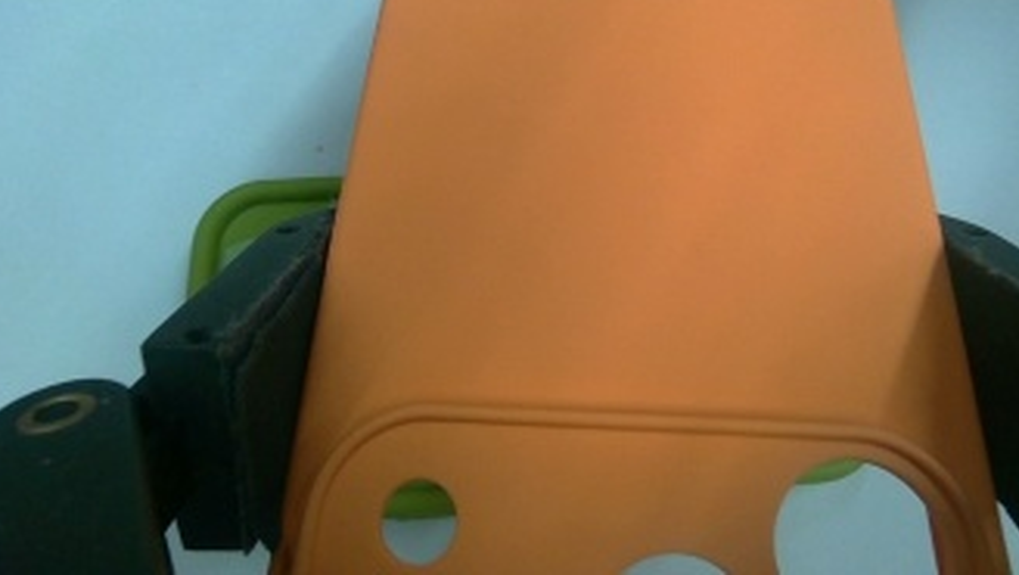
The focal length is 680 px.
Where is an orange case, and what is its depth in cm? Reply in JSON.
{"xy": [638, 321], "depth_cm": 6.8}
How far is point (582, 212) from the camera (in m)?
0.073
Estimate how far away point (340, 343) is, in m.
0.067
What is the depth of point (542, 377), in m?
0.065
